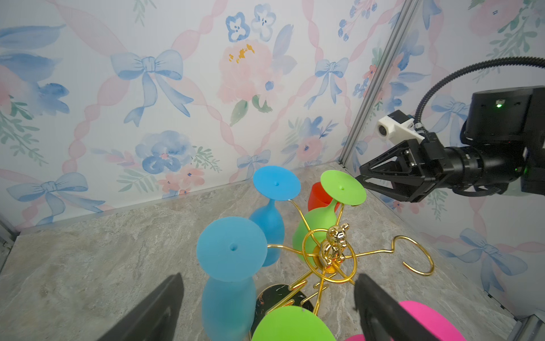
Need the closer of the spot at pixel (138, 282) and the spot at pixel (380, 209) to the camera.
the spot at pixel (138, 282)

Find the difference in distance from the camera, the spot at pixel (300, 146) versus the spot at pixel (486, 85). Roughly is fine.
about 29 centimeters

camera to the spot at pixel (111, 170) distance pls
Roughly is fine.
about 52 centimeters

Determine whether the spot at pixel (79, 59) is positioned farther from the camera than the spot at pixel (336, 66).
no

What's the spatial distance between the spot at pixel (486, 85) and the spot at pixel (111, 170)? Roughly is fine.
about 105 centimeters

